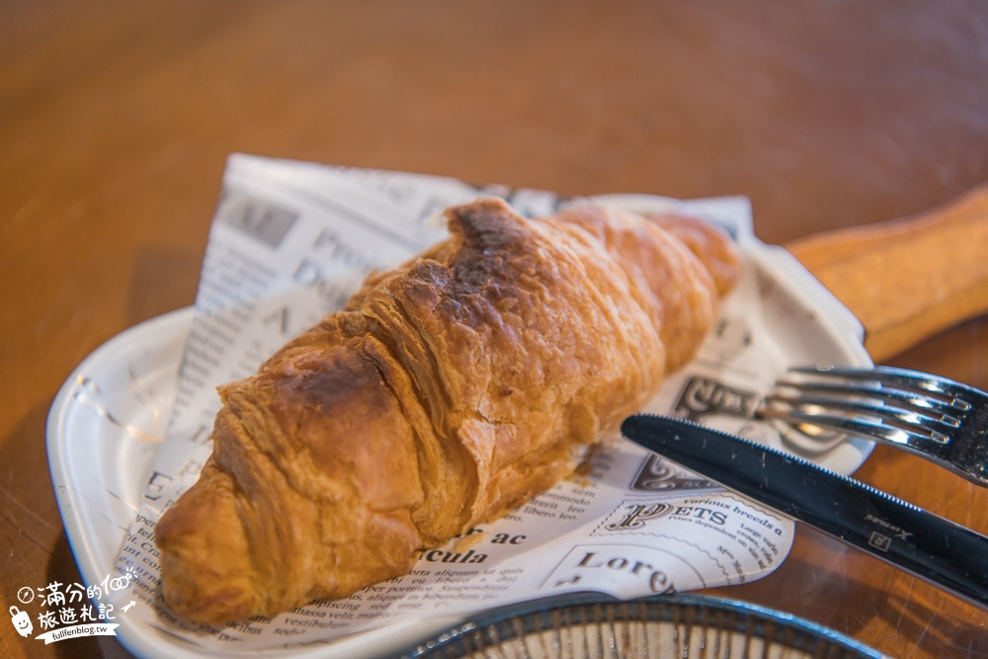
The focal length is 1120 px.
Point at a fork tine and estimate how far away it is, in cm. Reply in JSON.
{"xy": [867, 413], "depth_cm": 26.2}
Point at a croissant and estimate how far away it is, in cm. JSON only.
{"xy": [436, 400], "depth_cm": 23.3}
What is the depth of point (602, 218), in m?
0.280
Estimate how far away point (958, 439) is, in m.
0.249
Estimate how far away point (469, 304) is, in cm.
23.9
